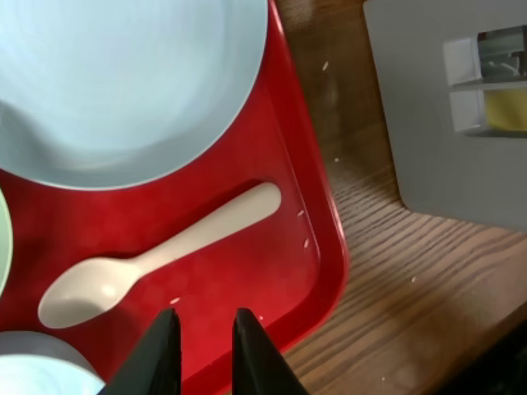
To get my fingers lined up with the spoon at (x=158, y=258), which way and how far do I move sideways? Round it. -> 3 cm to the left.
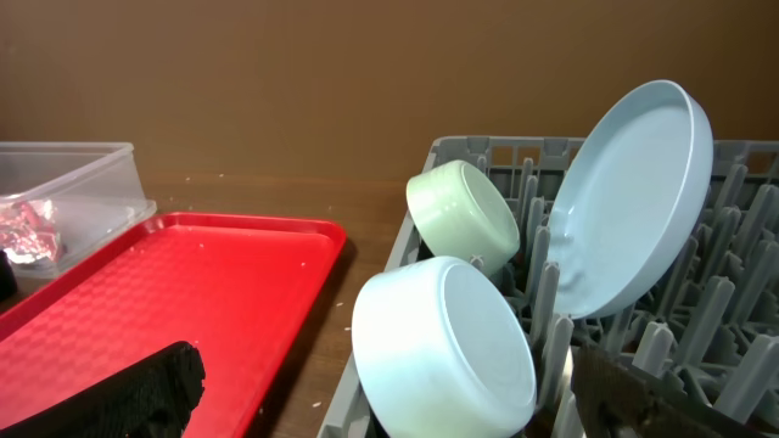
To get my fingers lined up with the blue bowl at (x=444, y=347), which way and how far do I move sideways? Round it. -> 3 cm to the right.
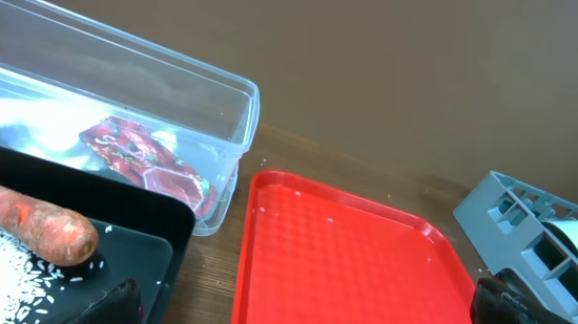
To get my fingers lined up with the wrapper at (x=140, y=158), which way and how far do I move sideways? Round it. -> 16 cm to the left.
